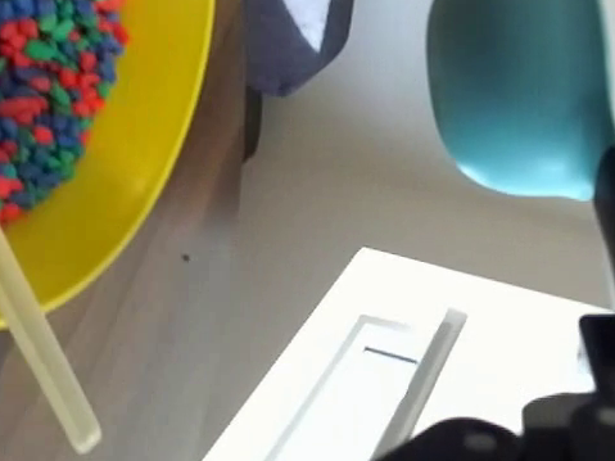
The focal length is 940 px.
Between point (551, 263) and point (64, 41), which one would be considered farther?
point (551, 263)

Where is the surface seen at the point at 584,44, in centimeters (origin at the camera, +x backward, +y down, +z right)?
(-18.0, -3.7, 5.4)

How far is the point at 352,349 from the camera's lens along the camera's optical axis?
5.425 ft

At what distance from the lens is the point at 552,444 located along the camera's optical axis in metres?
0.125

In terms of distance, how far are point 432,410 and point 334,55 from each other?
0.620m

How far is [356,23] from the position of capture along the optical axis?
1.756 metres

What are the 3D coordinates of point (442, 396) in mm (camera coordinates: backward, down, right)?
(-1486, 266, 215)

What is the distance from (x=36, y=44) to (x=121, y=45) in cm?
3.2

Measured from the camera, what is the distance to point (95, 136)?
0.337m

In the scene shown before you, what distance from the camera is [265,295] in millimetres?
1578

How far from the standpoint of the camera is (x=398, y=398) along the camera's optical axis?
158.0 centimetres

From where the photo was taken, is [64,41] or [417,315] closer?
[64,41]

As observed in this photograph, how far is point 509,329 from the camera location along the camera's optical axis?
64.26 inches

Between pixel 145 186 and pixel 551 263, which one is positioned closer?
pixel 145 186

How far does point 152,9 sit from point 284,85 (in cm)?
120.7

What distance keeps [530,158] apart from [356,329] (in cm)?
151.1

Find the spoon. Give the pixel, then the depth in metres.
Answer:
[520, 66], 0.183 metres

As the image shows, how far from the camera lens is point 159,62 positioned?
1.123ft
